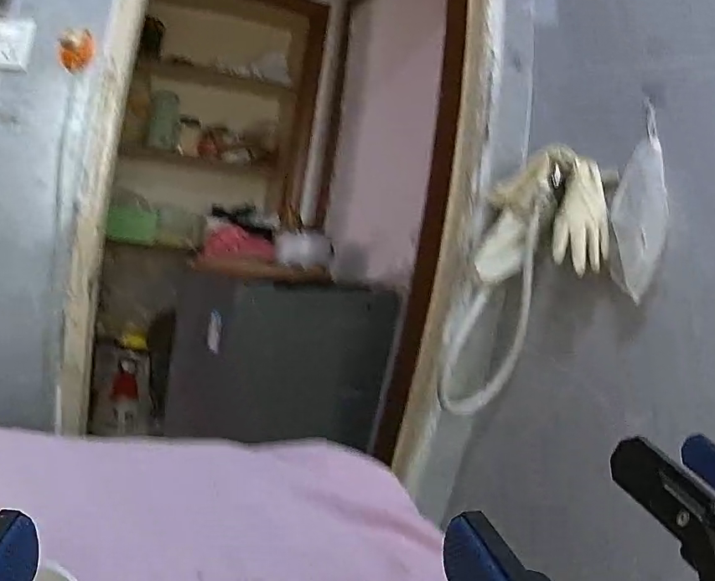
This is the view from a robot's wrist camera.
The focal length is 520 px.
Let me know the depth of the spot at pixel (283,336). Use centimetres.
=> Approximately 129 cm.
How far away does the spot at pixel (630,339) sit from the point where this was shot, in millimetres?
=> Looks like 805 mm.
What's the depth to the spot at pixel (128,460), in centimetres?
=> 44 cm from the camera.
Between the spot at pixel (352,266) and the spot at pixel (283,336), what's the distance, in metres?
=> Somewhere around 0.60 m.
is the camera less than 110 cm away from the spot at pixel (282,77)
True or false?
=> False.
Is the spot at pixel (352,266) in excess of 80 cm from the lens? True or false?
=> True.
